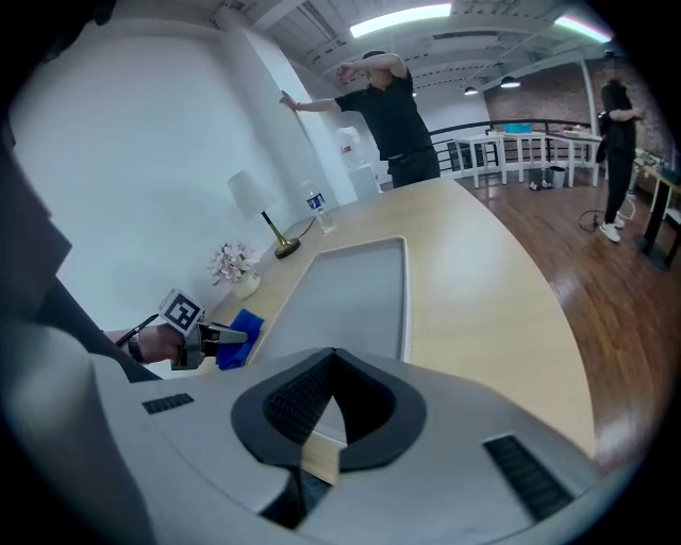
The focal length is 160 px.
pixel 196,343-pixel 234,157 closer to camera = pixel 196,343
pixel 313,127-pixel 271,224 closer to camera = pixel 271,224
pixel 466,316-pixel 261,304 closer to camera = pixel 466,316
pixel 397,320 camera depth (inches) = 9.0
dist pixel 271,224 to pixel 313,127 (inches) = 42.0
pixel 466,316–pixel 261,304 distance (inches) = 19.5
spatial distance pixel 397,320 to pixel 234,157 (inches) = 45.0
